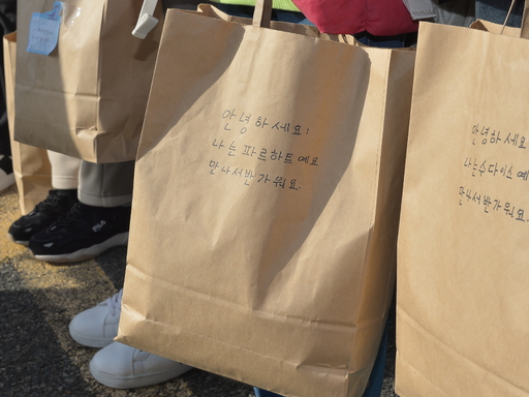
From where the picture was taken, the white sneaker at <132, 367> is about 186 cm away.
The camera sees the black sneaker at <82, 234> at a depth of 221 cm.
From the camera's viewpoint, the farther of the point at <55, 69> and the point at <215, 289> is the point at <55, 69>.
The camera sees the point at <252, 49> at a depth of 142 cm.
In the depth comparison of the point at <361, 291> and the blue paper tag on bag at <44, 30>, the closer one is the point at <361, 291>.
